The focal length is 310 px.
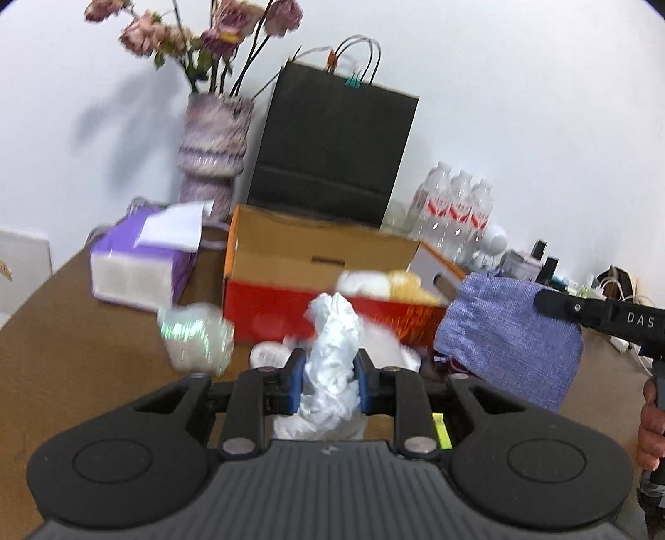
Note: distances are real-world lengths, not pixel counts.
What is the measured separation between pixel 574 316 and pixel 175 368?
0.304 m

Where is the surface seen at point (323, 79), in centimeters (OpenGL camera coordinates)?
(-1.3, 35.2, -46.6)

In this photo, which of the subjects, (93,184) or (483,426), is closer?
(483,426)

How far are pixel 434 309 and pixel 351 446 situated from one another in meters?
0.288

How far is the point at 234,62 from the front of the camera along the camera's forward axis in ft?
1.641

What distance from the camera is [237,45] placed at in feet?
1.146

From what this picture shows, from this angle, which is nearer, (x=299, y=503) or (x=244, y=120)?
(x=299, y=503)

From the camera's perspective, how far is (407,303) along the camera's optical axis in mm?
311

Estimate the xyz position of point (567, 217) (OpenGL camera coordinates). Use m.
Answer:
(0.769, 0.201, -0.779)

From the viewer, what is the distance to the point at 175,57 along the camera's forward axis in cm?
35.7

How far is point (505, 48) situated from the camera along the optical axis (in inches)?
20.63

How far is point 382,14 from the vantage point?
18.86 inches

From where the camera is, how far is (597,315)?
13.7 centimetres

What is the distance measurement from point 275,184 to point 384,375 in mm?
483

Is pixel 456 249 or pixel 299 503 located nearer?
pixel 299 503

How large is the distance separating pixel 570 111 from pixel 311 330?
38.05 inches

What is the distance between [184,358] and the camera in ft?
0.712

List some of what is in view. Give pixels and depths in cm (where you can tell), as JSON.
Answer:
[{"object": "purple tissue box", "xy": [141, 257], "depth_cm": 26.0}, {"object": "crumpled white plastic bag", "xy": [333, 344], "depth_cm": 13.4}, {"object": "pouch", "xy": [511, 336]}, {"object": "black paper bag", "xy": [333, 145], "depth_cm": 51.6}, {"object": "shiny crumpled wrapper", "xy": [195, 338], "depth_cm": 21.5}]
